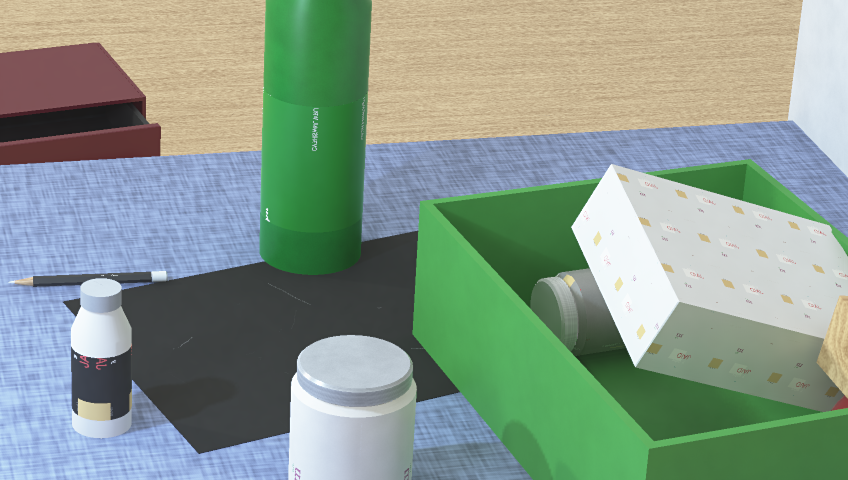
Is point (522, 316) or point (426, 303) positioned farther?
point (426, 303)

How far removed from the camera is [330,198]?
206.6 centimetres

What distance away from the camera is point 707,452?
164.7 cm

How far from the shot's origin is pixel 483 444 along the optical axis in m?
1.857

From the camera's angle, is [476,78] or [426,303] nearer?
[426,303]

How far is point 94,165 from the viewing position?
2274 millimetres

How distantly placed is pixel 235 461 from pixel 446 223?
0.258m

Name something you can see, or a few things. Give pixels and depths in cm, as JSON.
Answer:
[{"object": "bottle", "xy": [101, 362], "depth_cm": 180.8}, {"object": "box", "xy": [715, 286], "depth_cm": 177.8}]

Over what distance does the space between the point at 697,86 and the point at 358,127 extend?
110.45 inches

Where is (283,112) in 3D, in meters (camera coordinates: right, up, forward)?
(-0.116, 0.106, 2.037)

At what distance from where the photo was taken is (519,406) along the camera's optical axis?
182.0cm

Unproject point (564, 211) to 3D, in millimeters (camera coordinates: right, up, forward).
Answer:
(114, 23, 2004)

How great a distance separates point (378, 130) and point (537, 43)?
571mm

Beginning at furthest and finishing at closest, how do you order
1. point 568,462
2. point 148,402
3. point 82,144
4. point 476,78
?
point 476,78 → point 82,144 → point 148,402 → point 568,462

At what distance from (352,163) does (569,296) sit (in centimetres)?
23.9

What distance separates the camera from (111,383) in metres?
1.818

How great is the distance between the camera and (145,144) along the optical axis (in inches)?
135.16

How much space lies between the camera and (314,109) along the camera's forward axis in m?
2.027
